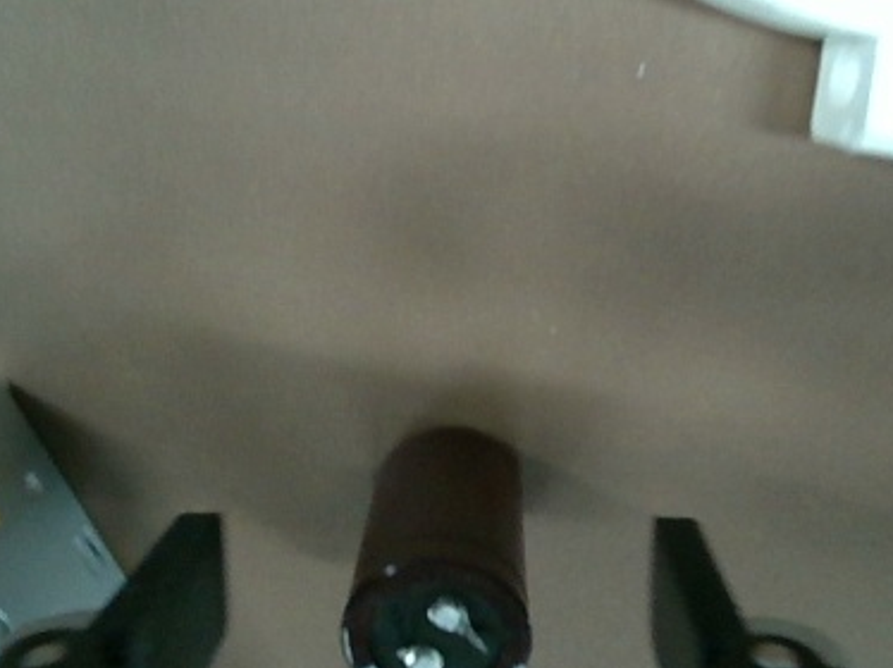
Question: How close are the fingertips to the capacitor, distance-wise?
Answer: 2.7 cm

